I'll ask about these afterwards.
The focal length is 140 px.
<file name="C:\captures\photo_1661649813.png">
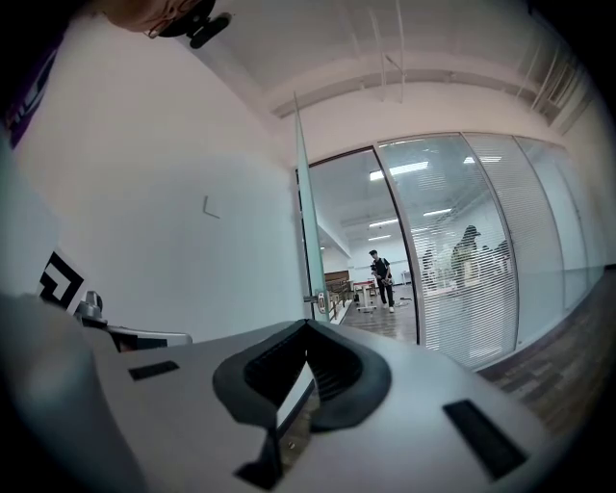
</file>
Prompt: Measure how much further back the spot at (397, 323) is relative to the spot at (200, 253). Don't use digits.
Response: Two hundred six centimetres.

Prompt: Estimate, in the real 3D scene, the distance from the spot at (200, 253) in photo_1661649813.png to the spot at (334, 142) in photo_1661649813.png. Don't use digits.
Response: One hundred sixty-four centimetres.

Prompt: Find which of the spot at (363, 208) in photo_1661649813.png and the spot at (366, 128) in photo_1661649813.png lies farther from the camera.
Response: The spot at (363, 208) in photo_1661649813.png.

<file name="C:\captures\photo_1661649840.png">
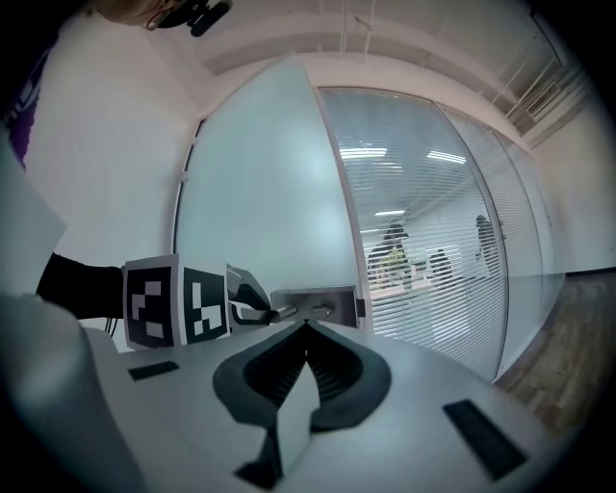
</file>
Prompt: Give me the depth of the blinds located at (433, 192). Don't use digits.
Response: Fifty-nine centimetres.

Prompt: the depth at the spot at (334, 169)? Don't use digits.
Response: Sixty-three centimetres.

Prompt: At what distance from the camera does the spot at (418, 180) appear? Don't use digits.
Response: Sixty centimetres.

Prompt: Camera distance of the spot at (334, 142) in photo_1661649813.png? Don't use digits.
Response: One hundred thirty-nine centimetres.

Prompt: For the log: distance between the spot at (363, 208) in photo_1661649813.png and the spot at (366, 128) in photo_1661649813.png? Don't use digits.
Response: Two hundred eighty-two centimetres.

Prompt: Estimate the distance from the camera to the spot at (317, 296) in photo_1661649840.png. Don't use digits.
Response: Twenty-five centimetres.

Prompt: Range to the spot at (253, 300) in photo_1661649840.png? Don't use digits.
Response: Twenty-two centimetres.

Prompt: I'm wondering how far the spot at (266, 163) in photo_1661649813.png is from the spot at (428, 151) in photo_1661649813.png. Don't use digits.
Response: One hundred fifty-seven centimetres.

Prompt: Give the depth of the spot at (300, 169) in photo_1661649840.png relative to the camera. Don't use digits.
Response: Sixty-four centimetres.

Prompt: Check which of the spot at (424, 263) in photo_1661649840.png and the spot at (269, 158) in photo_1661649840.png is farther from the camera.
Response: The spot at (269, 158) in photo_1661649840.png.

